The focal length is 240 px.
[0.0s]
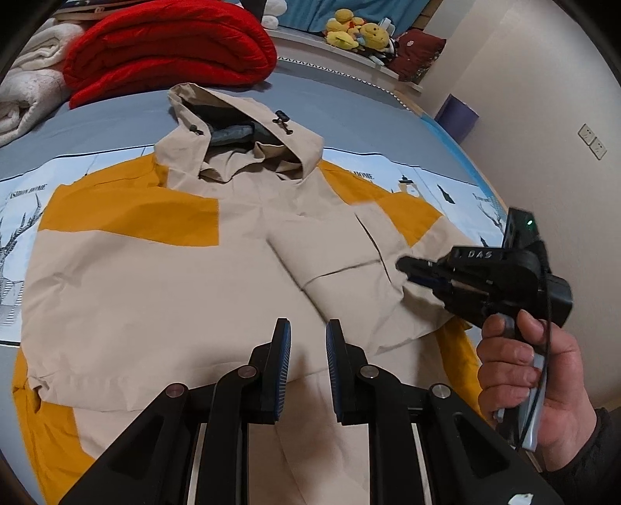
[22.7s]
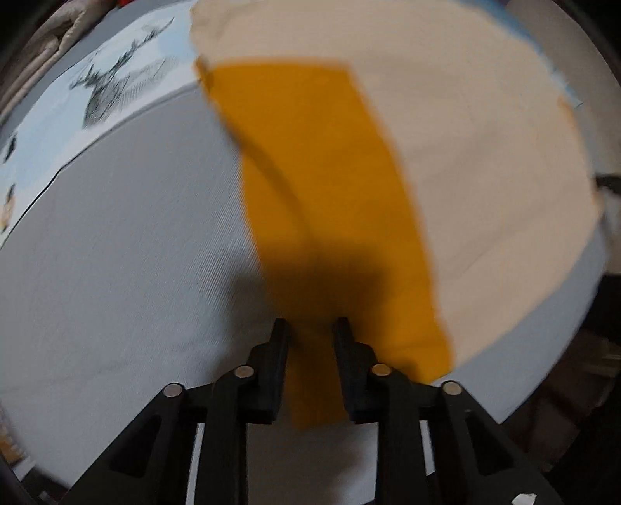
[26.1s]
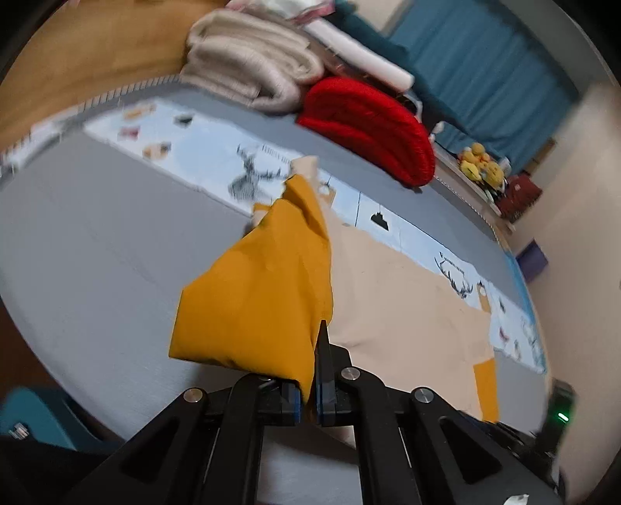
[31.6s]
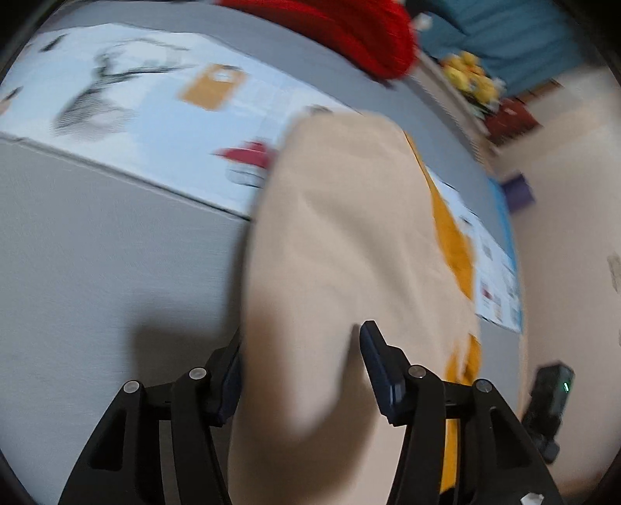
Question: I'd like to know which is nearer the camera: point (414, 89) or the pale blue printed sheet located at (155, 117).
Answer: From the camera's viewpoint, the closer of point (414, 89) and the pale blue printed sheet located at (155, 117) is the pale blue printed sheet located at (155, 117).

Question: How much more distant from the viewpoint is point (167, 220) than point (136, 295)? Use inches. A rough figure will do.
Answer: From the viewpoint, point (167, 220) is farther than point (136, 295) by approximately 1in.

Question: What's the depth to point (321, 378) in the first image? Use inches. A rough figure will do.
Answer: The distance between the lens and point (321, 378) in the first image is 8in.

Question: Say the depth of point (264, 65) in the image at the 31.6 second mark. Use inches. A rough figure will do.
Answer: Measured from the camera, point (264, 65) in the image at the 31.6 second mark is 12in away.

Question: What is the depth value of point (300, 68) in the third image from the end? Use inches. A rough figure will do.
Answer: By my estimate, point (300, 68) in the third image from the end is 5in from the camera.

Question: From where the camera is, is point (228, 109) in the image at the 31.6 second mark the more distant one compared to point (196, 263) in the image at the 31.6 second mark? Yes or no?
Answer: Yes

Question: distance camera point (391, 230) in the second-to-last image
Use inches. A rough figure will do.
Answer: By my estimate, point (391, 230) in the second-to-last image is 23in from the camera.

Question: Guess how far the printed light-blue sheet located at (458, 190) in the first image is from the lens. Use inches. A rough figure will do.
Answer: The distance between the lens and the printed light-blue sheet located at (458, 190) in the first image is 22in.

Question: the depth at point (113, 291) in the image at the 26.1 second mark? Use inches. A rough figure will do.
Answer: The depth of point (113, 291) in the image at the 26.1 second mark is 9in.

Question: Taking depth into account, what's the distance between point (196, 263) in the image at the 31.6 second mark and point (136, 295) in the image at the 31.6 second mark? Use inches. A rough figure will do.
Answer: Straight-line distance, point (196, 263) in the image at the 31.6 second mark to point (136, 295) in the image at the 31.6 second mark: 2in.

